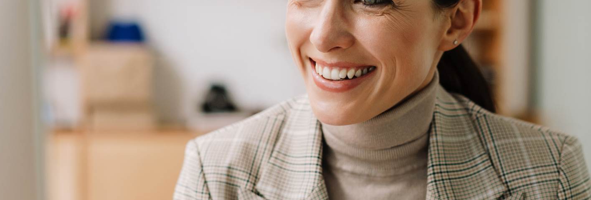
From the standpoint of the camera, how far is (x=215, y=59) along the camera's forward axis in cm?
357

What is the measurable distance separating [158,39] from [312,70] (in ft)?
8.83

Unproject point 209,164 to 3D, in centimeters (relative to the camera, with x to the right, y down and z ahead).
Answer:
(-14, 11, 107)

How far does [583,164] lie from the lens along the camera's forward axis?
1097 millimetres

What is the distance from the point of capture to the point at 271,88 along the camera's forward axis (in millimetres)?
3628

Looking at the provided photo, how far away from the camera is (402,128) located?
1042mm

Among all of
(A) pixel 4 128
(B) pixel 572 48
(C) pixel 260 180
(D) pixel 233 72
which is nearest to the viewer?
(A) pixel 4 128

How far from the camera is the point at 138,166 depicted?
307cm

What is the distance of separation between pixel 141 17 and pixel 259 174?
103 inches

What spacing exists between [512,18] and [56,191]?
2491 mm

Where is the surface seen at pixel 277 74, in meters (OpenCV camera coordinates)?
(-0.10, -0.15, 3.62)

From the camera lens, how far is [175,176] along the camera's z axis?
10.1 ft

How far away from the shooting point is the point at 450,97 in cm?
117

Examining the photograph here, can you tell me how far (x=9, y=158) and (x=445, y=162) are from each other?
0.67 metres

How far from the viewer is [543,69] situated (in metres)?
3.41

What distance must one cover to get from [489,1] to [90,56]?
7.20 feet

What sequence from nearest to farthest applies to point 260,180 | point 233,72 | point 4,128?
1. point 4,128
2. point 260,180
3. point 233,72

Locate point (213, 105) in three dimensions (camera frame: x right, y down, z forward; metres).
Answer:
(-0.44, 0.03, 3.37)

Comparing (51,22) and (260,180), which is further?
(51,22)

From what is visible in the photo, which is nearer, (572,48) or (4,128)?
(4,128)

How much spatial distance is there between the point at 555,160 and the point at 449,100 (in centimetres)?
21

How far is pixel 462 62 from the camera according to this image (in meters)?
1.23
